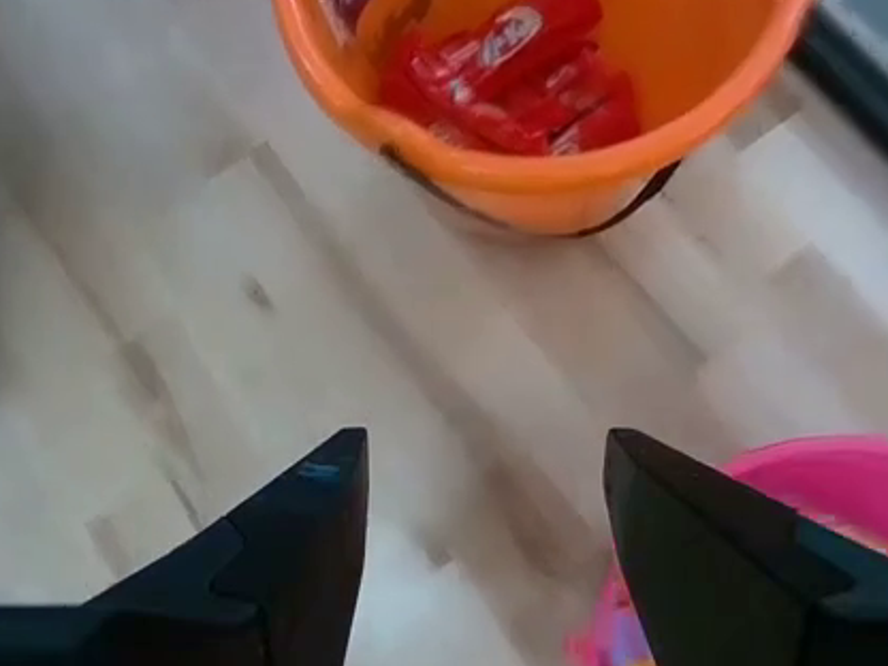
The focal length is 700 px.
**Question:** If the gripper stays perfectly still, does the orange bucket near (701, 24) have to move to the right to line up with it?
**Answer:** No

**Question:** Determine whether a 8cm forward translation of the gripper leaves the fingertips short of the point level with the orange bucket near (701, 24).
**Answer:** Yes

